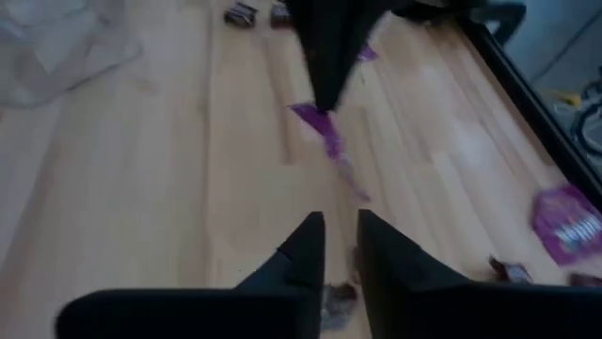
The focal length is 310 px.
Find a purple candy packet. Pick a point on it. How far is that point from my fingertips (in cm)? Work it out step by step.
Where the fingertips would meet: at (333, 223), depth: about 10.9 cm
Purple candy packet: at (567, 217), depth: about 29.7 cm
Ahead = object depth - fingertip depth = 29.7 - 10.9 = 18.8 cm
Right of the fingertips: about 24.7 cm
Down from the fingertips: about 2.7 cm
Distance = sqrt(ahead^2 + right^2 + down^2) = sqrt(18.8^2 + 24.7^2 + 2.7^2) = 31.2 cm
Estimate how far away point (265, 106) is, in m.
0.33
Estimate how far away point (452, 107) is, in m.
0.38
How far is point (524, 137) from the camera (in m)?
0.37
